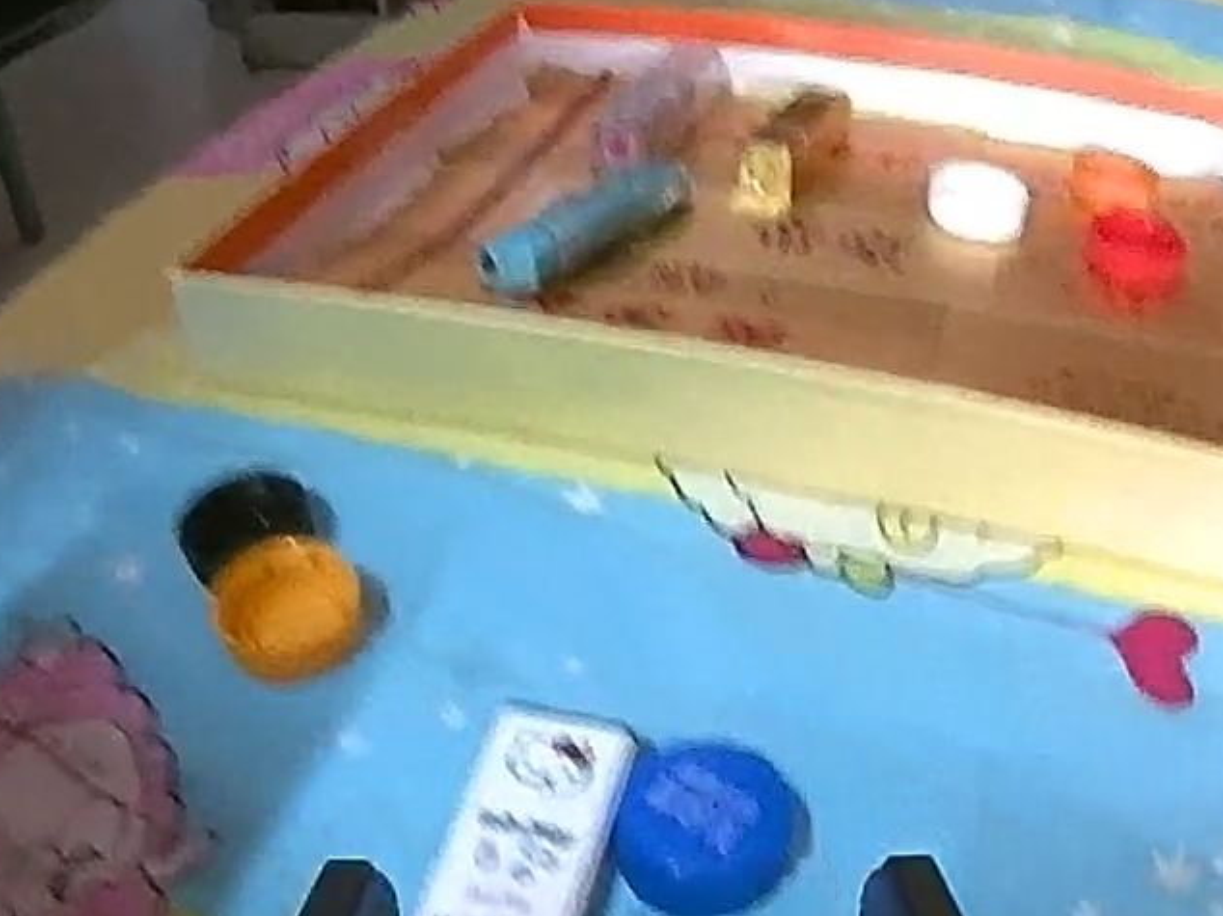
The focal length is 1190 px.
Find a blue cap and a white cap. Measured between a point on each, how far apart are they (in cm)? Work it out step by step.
Blue cap: pixel (708, 822), depth ≈ 18.8 cm
White cap: pixel (977, 205), depth ≈ 33.5 cm
Difference in the image plane ≈ 17.7 cm
Depth difference = 33.5 - 18.8 = 14.7 cm
Total distance = sqrt(difference in the image plane^2 + depth difference^2) = sqrt(17.7^2 + 14.7^2) = 23.0 cm
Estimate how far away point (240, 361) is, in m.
0.293
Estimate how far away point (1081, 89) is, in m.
0.380
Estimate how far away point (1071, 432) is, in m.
0.226
